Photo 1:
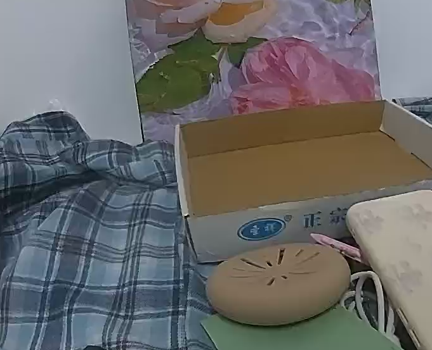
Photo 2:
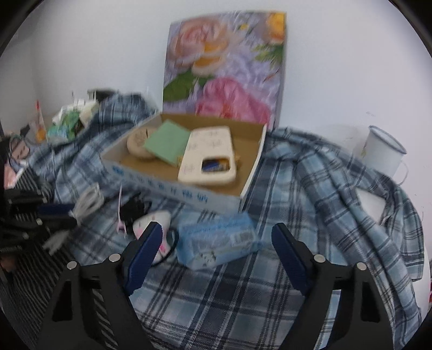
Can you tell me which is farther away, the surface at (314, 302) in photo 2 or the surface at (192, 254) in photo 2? Probably the surface at (192, 254) in photo 2.
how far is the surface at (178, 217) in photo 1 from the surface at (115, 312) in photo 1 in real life Close to 11.6 cm.
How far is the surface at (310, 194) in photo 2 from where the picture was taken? Maybe 19.8 cm.
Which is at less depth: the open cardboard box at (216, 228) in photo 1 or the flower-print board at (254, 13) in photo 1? I'd say the open cardboard box.
